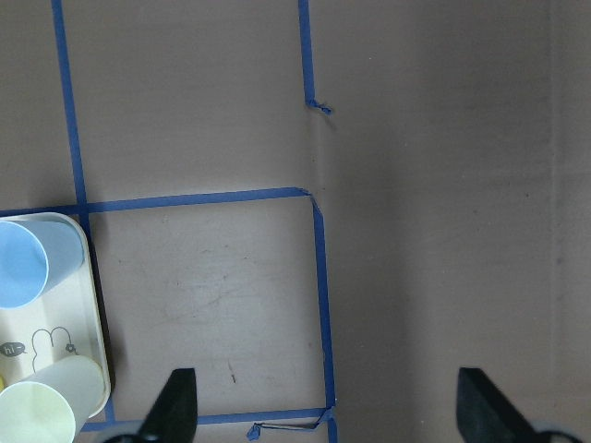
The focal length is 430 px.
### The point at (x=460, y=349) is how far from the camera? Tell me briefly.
Seen from the camera, the point at (x=460, y=349) lies at a depth of 45.1 cm.

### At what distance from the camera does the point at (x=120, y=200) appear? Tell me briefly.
In camera coordinates, the point at (x=120, y=200) has a depth of 43.7 cm.

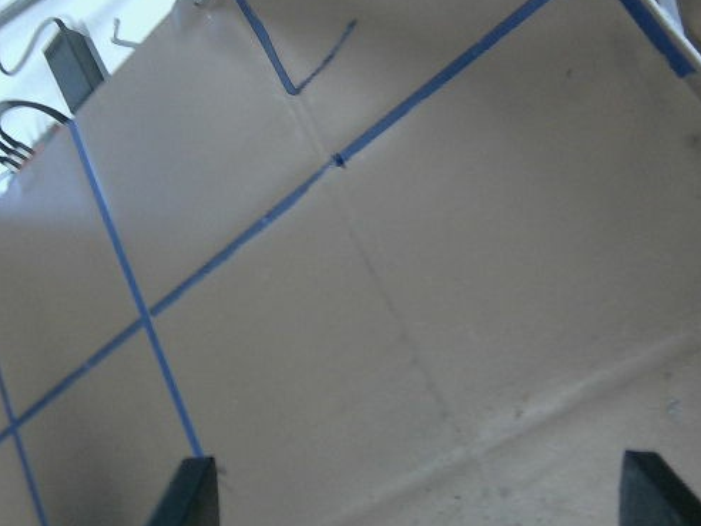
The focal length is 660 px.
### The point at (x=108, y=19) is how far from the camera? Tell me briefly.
Seen from the camera, the point at (x=108, y=19) lies at a depth of 87.0 cm.

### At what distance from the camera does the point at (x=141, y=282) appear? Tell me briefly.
In camera coordinates, the point at (x=141, y=282) has a depth of 66.8 cm.

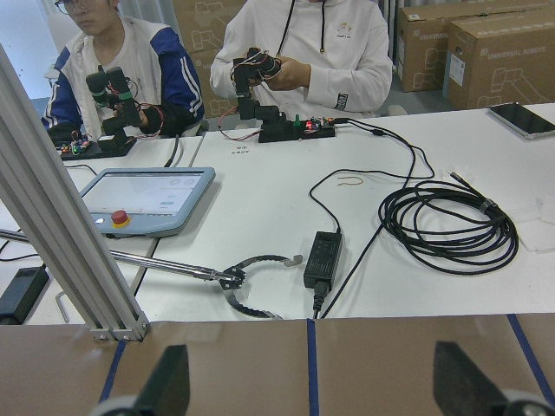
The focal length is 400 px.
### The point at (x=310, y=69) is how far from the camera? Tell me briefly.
Seen from the camera, the point at (x=310, y=69) lies at a depth of 125.2 cm.

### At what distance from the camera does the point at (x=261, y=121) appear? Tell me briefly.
In camera coordinates, the point at (x=261, y=121) has a depth of 109.8 cm.

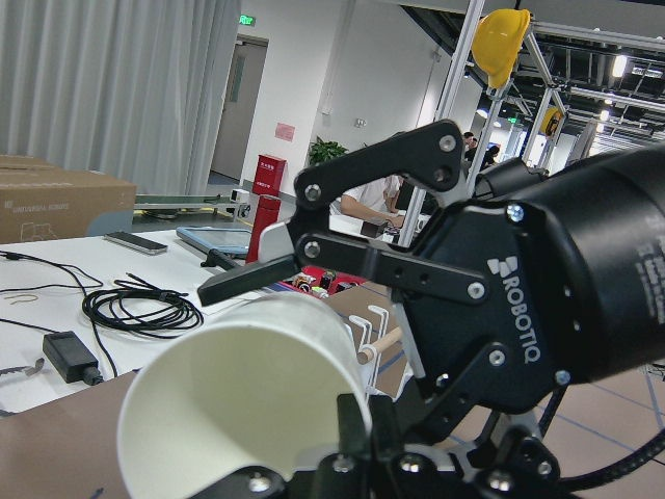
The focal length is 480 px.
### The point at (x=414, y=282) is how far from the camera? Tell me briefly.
Seen from the camera, the point at (x=414, y=282) lies at a depth of 16.3 cm.

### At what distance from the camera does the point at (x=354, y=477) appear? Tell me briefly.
In camera coordinates, the point at (x=354, y=477) has a depth of 10.9 cm.

